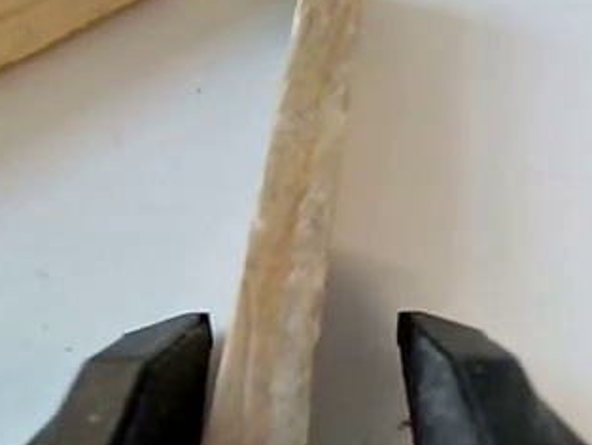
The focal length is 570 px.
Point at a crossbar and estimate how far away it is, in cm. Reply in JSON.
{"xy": [318, 91], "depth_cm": 10.0}
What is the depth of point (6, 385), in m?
0.10
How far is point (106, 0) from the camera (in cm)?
14.3
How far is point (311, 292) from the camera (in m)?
0.08
